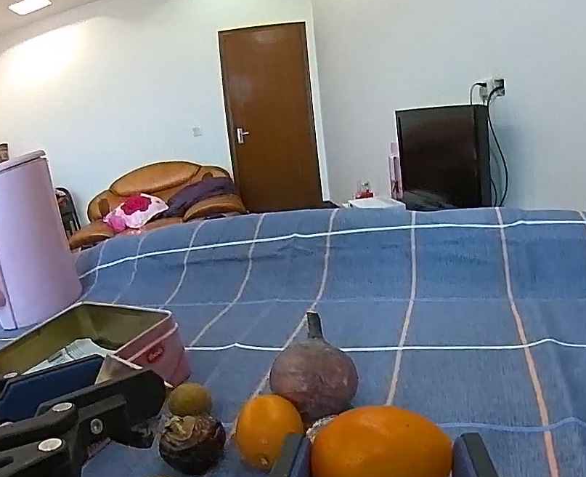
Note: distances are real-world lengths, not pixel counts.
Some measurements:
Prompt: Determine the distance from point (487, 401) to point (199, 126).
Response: roughly 172.7 in

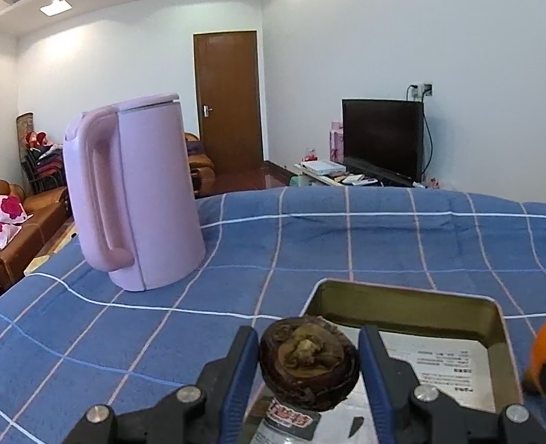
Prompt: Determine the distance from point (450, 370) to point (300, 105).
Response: roughly 127.3 in

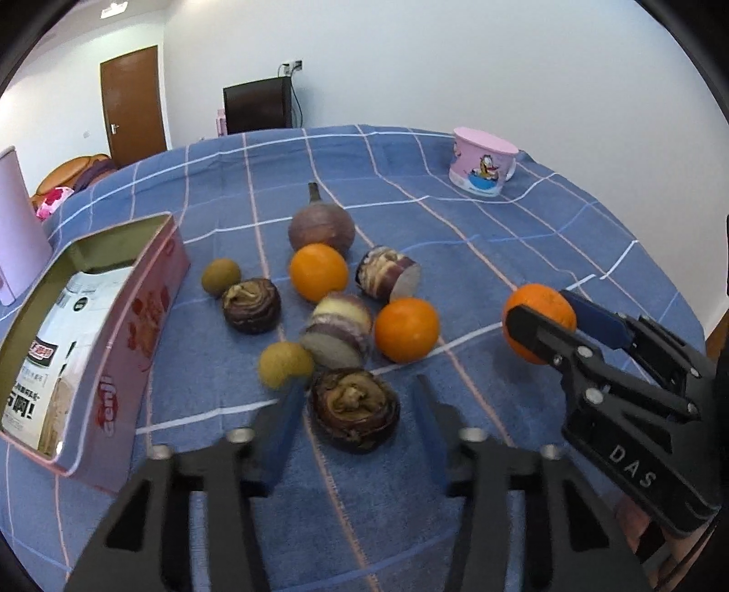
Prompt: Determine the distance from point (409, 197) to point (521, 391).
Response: roughly 9.8 in

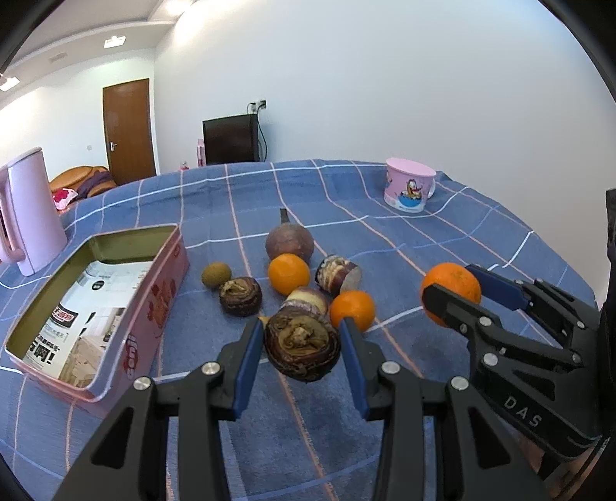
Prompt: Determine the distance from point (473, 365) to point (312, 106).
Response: roughly 59.2 in

